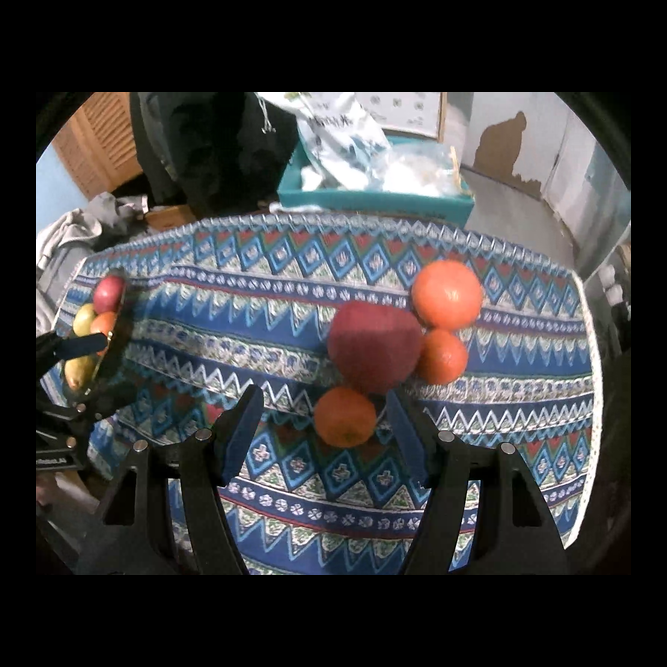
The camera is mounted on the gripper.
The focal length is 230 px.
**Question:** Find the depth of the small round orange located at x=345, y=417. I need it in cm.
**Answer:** 15cm.

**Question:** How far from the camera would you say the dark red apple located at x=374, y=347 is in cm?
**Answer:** 15cm.

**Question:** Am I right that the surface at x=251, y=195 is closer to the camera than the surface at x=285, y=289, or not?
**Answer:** No.

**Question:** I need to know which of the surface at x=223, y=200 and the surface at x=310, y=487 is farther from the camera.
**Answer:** The surface at x=223, y=200.

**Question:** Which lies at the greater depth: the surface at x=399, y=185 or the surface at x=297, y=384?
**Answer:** The surface at x=399, y=185.

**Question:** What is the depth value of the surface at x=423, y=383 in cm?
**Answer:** 19cm.

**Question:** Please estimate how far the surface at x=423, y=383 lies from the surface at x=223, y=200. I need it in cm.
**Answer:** 79cm.

